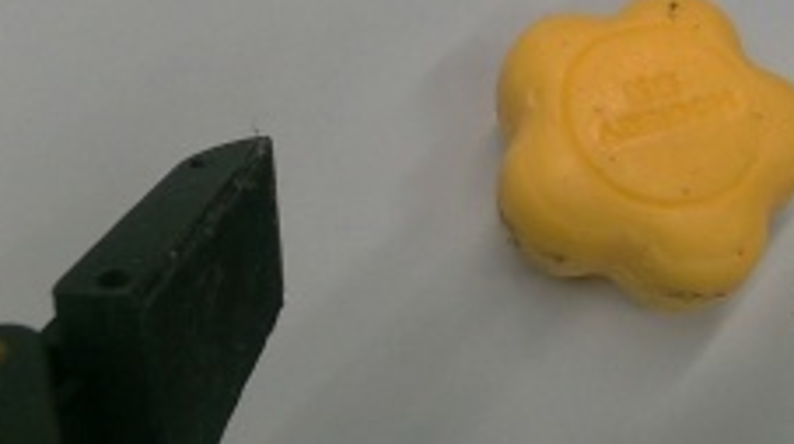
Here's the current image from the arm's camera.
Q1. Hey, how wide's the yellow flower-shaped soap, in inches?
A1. 2.2 inches.

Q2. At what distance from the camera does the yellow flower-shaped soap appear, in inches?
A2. 5.4 inches.

